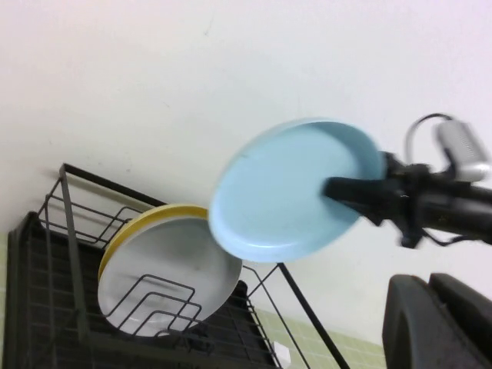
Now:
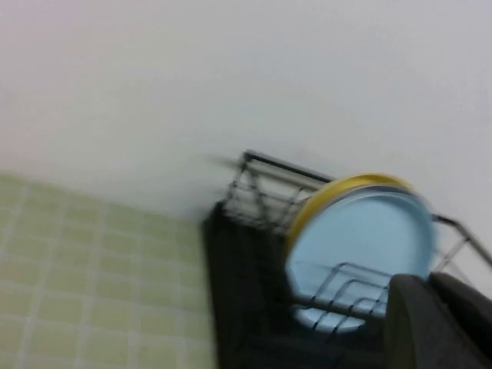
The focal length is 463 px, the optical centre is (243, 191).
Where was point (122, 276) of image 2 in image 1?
out of view
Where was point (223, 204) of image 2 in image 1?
[37, 215]
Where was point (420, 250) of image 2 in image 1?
[226, 280]
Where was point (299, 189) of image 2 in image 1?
[121, 207]
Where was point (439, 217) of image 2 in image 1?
hidden
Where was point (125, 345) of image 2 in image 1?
out of view
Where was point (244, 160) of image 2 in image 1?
[63, 172]
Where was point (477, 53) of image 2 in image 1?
[299, 101]
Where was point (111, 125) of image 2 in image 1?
out of view
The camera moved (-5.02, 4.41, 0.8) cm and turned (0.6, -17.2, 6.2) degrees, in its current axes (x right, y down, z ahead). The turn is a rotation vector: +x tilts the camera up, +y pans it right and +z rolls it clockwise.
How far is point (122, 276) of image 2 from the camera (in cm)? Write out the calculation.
Same point in image 1: out of view, so can't triangulate
Depth by eye ~ 55.7 cm
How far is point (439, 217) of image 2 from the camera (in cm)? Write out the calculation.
Same point in image 1: hidden, so can't triangulate
Depth by eye ~ 80.0 cm
